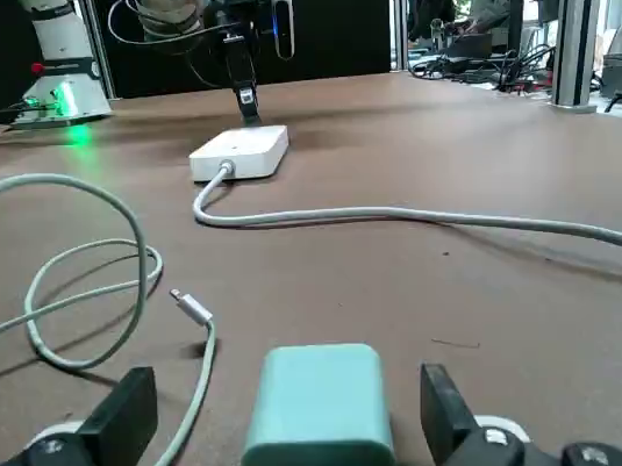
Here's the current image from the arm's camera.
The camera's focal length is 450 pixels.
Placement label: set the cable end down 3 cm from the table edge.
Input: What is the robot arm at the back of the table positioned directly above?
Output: A white square box
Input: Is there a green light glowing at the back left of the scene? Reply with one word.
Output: Yes
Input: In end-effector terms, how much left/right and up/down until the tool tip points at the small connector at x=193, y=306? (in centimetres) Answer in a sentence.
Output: Slide 4.9 centimeters left and 0.4 centimeters up.
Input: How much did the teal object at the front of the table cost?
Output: The photo doesn't show what it cost, so I can't tell.
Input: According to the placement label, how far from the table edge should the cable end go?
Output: 3 cm
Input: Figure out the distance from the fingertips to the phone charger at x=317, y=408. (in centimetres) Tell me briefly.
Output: Roughly 2.6 centimeters.
